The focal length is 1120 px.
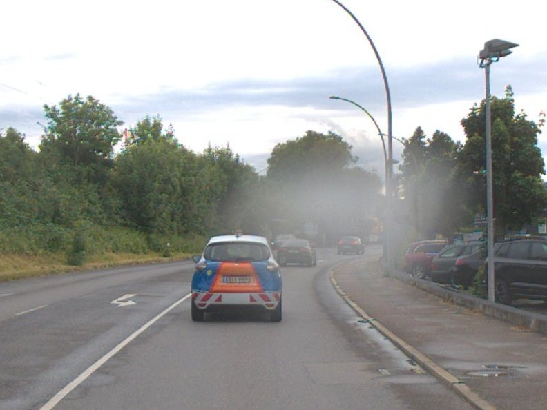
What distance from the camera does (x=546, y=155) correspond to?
95.0 feet

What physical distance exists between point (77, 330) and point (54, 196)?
37.2 m

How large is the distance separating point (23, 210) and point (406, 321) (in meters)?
32.8

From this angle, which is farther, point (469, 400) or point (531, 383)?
point (531, 383)

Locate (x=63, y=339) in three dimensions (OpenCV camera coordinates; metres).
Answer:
(-3.04, 1.86, 16.03)

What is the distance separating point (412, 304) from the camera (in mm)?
23580

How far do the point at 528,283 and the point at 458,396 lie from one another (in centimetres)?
1546

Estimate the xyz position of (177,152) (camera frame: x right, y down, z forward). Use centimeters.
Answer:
(-666, -342, 7707)

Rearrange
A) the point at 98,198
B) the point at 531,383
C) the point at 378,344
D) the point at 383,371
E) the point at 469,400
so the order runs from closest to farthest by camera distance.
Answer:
the point at 469,400, the point at 531,383, the point at 383,371, the point at 378,344, the point at 98,198

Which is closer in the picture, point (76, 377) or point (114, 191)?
point (76, 377)

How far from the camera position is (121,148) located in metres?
71.3

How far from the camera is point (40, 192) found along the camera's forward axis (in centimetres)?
5253

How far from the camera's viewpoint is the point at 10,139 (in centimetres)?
5393

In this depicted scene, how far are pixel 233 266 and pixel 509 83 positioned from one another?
1172cm

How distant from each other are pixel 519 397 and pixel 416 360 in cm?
362

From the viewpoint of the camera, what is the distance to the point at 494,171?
1109 inches

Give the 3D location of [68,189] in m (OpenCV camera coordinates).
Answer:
(-10.66, -0.77, 57.83)

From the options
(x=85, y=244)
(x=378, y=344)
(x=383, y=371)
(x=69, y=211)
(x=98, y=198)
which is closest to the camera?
(x=383, y=371)

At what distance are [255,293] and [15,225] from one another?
93.1 feet

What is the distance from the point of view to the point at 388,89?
1543 inches

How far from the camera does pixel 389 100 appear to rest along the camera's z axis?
1543 inches

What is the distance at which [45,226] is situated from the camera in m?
49.0

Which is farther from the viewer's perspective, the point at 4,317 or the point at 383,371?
the point at 4,317
